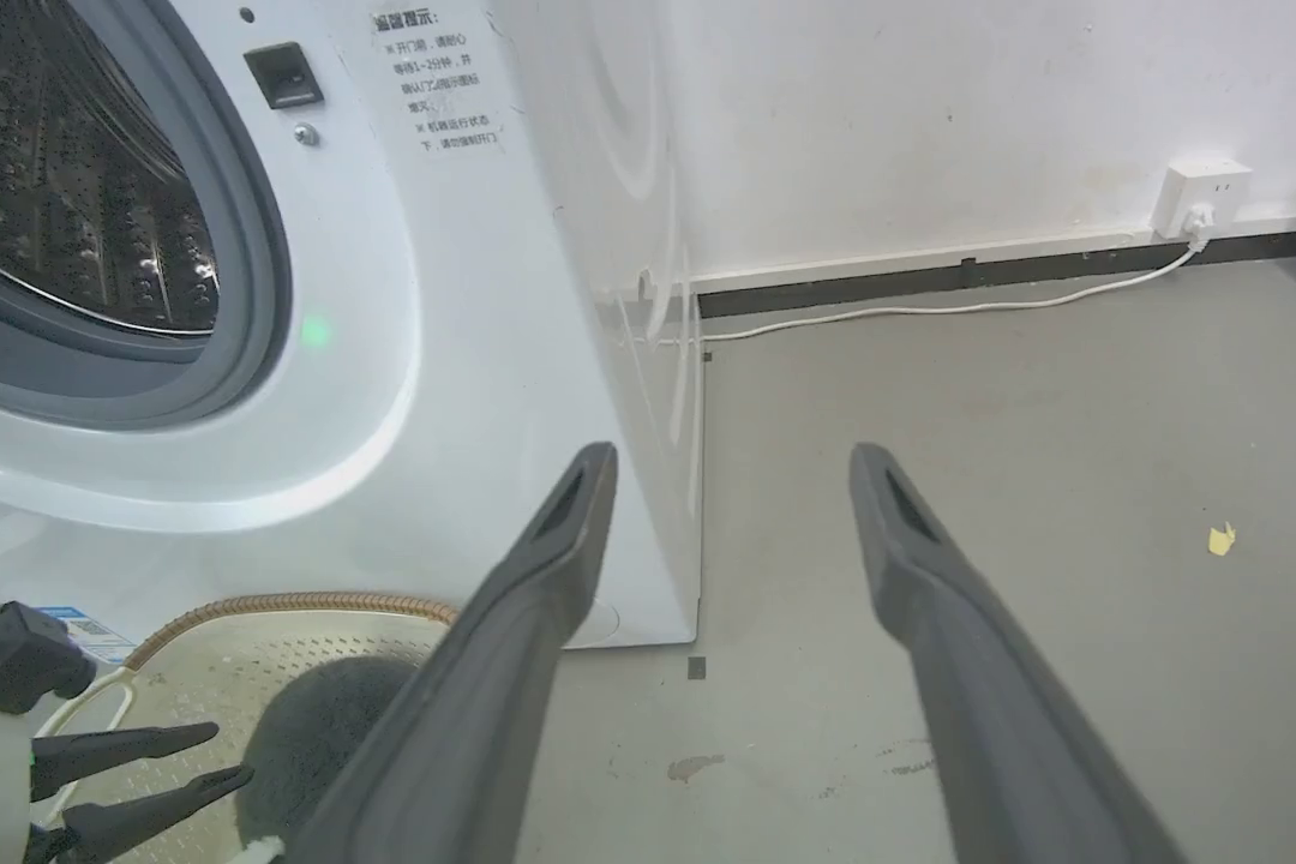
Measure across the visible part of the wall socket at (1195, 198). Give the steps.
Real size ≈ 10.4 cm
Edge pixels: (1163, 187), (1236, 212)
Size in pixels = √((1236 − 1163)² + (212 − 187)²) = 77 px
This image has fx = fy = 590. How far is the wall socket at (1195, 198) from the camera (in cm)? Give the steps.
Distance = focal length × real size ÷ size in pixels = 590 × 10.4 ÷ 77 = 79.7 cm
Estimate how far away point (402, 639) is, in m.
0.453
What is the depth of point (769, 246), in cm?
82.6
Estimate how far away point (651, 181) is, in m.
0.492
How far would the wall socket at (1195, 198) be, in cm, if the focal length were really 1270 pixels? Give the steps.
Distance = focal length × real size ÷ size in pixels = 1270 × 10.4 ÷ 77 = 171.5 cm
